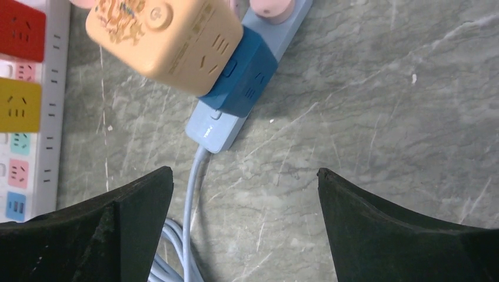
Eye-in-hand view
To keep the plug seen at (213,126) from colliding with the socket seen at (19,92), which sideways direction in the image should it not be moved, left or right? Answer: Left
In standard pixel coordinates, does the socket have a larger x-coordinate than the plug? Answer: No
